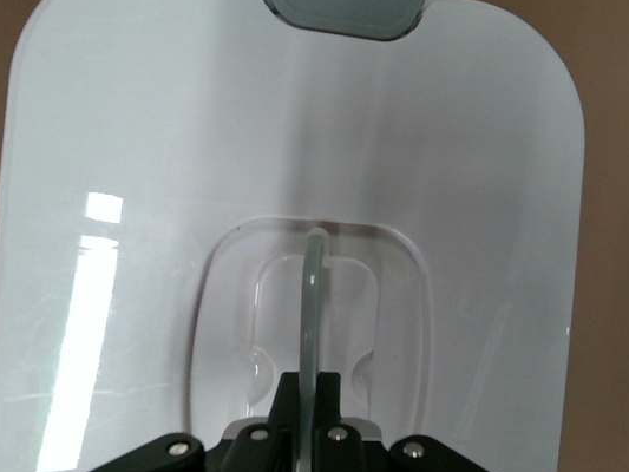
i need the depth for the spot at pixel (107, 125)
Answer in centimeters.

18.1

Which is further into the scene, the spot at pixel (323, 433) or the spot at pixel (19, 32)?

spot at pixel (19, 32)

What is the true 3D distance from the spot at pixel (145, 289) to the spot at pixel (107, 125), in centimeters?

6.7

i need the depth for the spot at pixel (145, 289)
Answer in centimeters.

19.1

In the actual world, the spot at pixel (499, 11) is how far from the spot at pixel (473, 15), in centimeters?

1.1

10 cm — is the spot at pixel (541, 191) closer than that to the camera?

no

